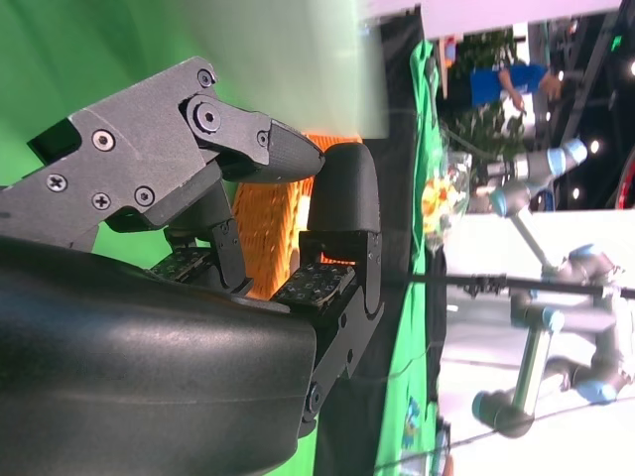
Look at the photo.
**Which one is farther, camera-wise: the basket at (269,223) or point (382,80)? Reply in plain English.**
Looks like point (382,80).

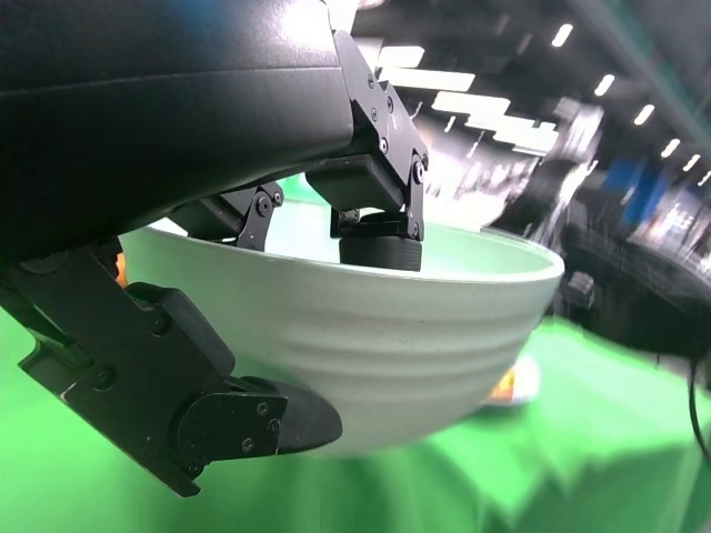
**Which one is farther, camera-wise: point (598,118) or point (121,481)? Reply in plain English.**
Looks like point (598,118).

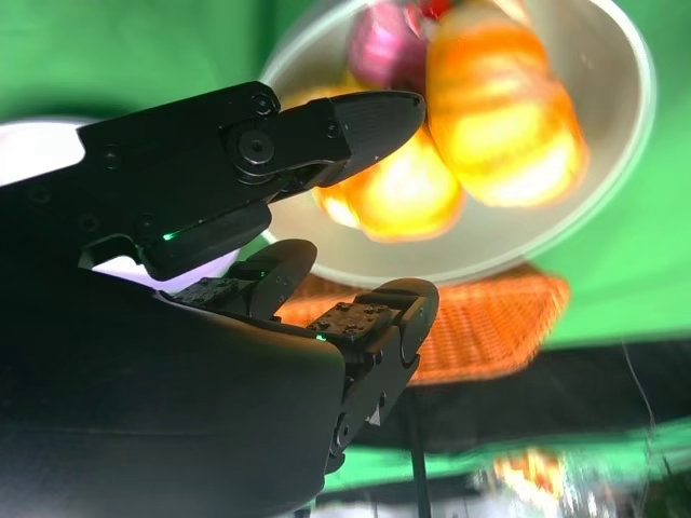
**Which one is farther, camera-wise: the bowl at (621,162) or point (556,173)? Reply in plain English.**
Looks like the bowl at (621,162).

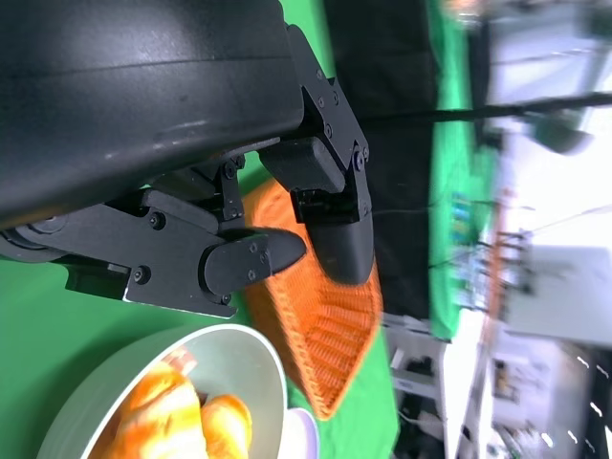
**Which one is farther, camera-wise: the orange basket at (330,335) or the bowl at (244,347)? Reply in plain English.**
Looks like the orange basket.

